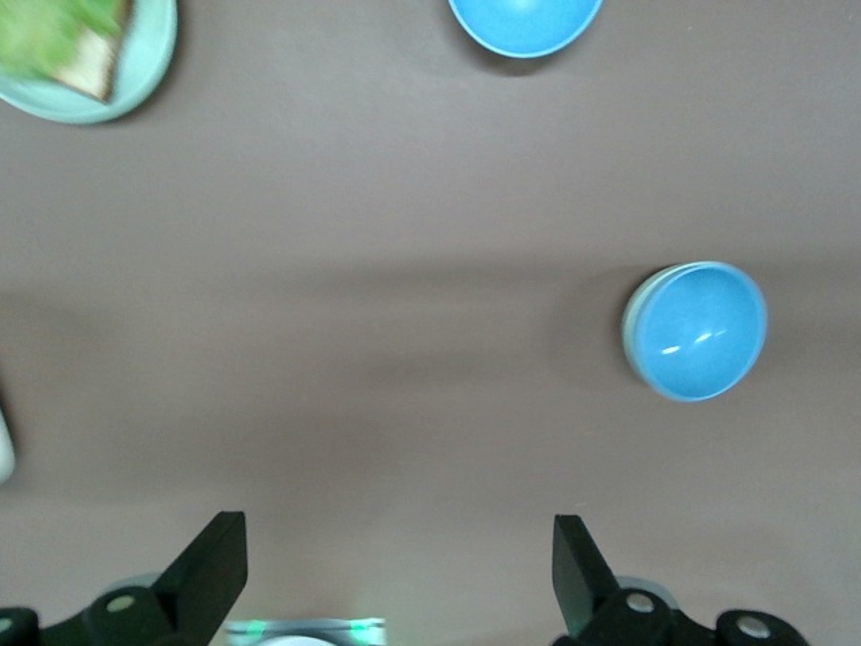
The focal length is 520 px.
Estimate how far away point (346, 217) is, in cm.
51.4
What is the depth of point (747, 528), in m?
0.651
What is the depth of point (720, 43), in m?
0.480
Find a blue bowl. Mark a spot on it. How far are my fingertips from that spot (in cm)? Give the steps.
Where the fingertips would meet: at (402, 526), depth ≈ 16.4 cm
Blue bowl: at (694, 322), depth ≈ 54.9 cm
Forward = object depth − fingertip depth = 54.9 − 16.4 = 38.5 cm
Right of the fingertips ≈ 28.6 cm
Down from the fingertips ≈ -6.9 cm
Total distance = √(forward² + right² + down²) = √(38.5² + 28.6² + (-6.9)²) = 48.5 cm
